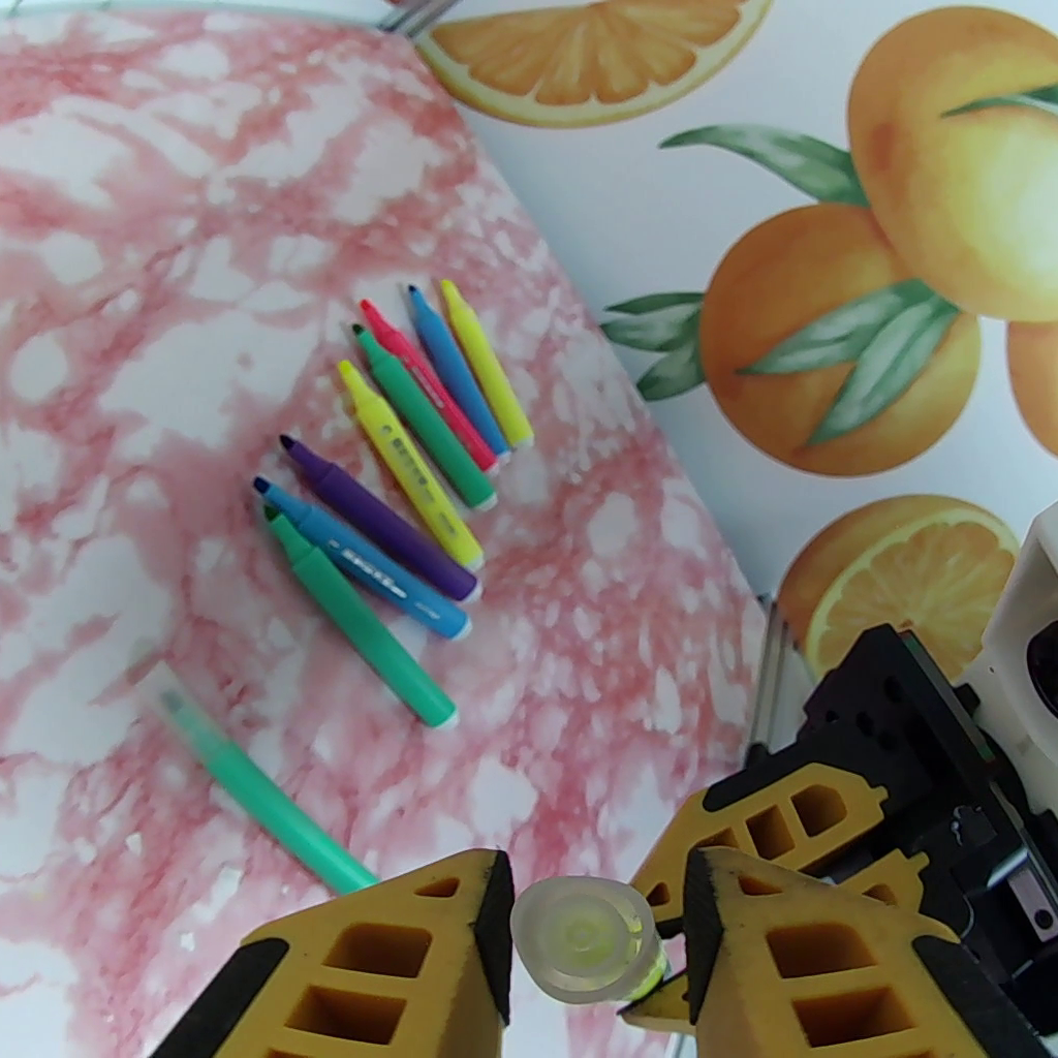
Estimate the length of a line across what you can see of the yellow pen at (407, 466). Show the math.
Real size ≈ 12.1 cm
Opposite edges: (340, 362), (473, 569)
Size in pixels = √((473 - 340)² + (569 - 362)²) = 246 px
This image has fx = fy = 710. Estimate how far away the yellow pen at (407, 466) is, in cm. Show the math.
Distance = focal length × real size / size in pixels = 710 × 12.1 / 246 = 34.9 cm
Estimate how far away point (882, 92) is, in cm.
46.8
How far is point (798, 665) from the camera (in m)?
0.744
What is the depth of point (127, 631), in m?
0.193
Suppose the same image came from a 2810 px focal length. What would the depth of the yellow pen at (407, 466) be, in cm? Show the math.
Distance = focal length × real size / size in pixels = 2810 × 12.1 / 246 = 138.2 cm
